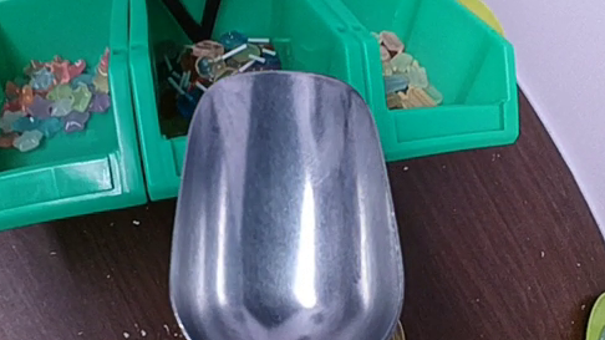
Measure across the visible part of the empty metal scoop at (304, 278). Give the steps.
True size ≈ 5.8 cm
Edge pixels: (169, 281), (403, 276)
Size in the image = √((403 − 169)² + (281 − 276)²) = 234 px
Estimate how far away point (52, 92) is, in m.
0.278
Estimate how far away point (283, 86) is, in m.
0.139
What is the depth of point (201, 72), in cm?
29.1
